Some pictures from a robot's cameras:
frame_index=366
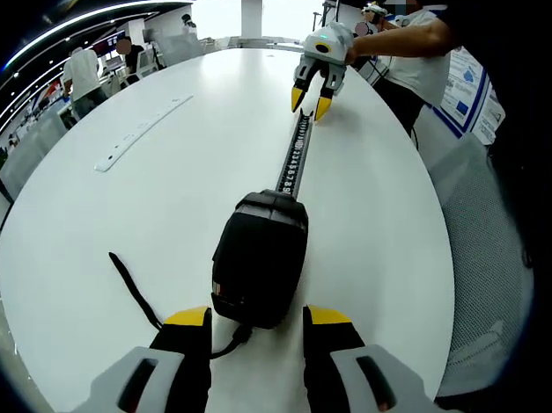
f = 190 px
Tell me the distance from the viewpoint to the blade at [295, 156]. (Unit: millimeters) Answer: 243
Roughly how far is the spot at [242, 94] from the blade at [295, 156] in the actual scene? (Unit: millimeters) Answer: 277
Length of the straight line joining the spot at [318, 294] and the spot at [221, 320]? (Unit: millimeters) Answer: 87
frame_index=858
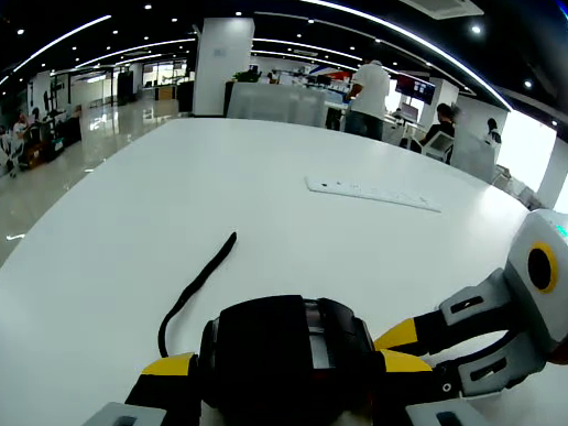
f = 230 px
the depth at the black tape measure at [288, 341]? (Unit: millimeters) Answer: 72
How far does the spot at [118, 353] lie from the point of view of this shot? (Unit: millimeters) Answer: 116
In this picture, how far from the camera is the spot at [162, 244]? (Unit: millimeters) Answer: 222
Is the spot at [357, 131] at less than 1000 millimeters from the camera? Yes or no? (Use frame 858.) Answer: No.
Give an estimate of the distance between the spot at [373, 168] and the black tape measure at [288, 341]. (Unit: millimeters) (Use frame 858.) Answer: 550
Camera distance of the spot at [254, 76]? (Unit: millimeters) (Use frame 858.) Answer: 3378
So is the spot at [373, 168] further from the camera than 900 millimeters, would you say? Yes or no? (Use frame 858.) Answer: No.
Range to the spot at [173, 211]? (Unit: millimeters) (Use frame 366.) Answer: 186
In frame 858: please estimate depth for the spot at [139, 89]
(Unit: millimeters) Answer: 4342
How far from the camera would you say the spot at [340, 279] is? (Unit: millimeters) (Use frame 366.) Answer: 160
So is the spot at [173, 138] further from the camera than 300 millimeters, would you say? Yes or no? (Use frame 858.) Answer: Yes.
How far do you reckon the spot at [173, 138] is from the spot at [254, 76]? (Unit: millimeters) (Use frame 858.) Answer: 3508
